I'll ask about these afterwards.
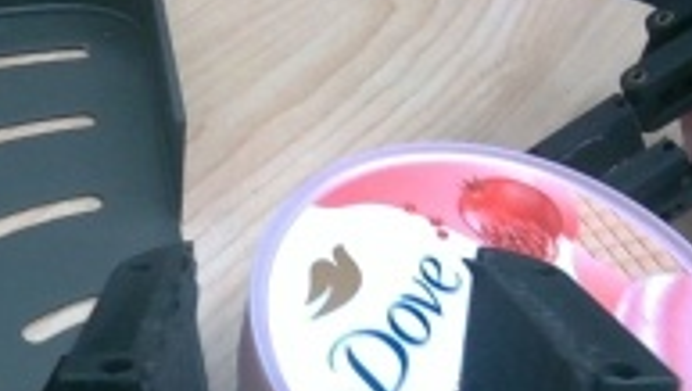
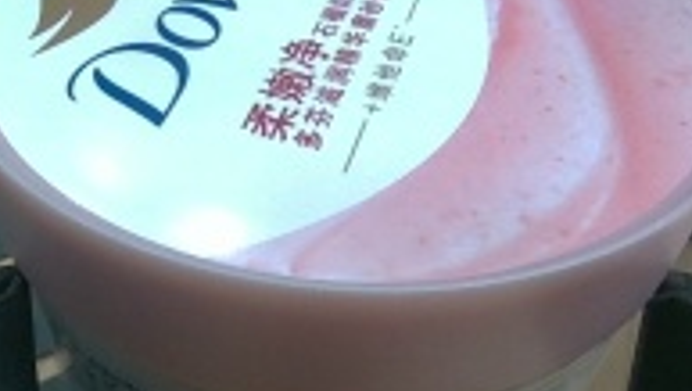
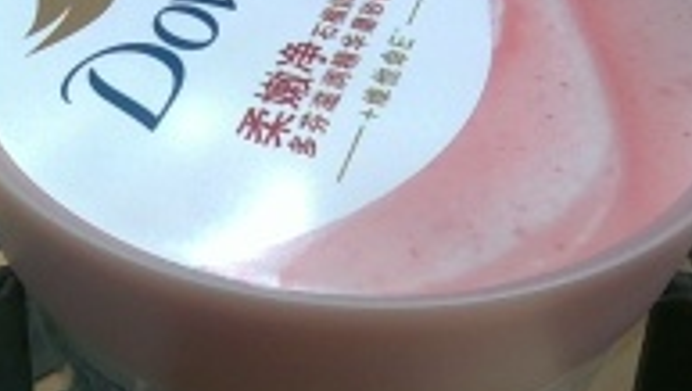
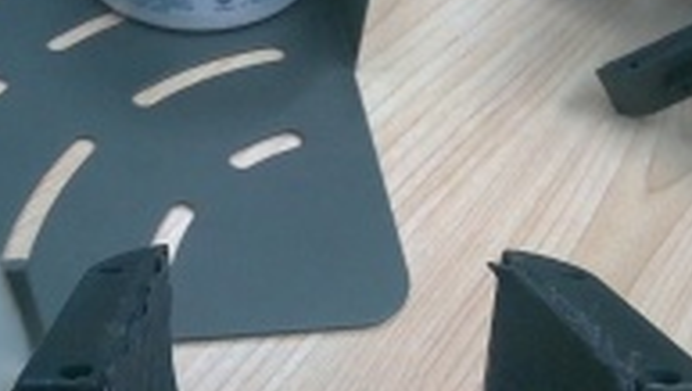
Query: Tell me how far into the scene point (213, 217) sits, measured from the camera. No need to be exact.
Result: approximately 0.23 m
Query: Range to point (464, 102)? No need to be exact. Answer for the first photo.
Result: approximately 0.32 m
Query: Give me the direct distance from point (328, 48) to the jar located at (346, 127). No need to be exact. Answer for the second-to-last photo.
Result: approximately 0.01 m
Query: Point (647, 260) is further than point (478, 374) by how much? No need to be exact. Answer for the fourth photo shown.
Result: approximately 0.04 m
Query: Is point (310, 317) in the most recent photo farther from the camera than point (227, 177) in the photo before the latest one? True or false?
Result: true
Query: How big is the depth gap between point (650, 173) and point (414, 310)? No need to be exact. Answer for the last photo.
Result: approximately 0.05 m
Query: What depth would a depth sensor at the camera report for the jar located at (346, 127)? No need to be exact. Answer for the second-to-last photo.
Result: approximately 0.07 m
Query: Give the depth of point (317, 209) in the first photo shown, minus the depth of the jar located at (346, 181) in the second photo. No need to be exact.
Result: 0.08 m
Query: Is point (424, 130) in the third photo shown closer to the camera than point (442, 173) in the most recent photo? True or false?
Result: true
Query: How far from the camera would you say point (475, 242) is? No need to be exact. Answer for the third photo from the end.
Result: approximately 0.06 m
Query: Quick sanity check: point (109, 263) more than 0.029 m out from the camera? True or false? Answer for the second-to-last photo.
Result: true
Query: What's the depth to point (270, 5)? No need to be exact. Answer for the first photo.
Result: approximately 0.34 m
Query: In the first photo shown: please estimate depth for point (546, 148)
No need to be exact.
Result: approximately 0.24 m
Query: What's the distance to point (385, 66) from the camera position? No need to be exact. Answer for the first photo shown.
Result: approximately 0.32 m
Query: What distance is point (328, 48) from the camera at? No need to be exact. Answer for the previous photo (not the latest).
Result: approximately 0.08 m
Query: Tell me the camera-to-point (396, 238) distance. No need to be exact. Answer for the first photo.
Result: approximately 0.15 m
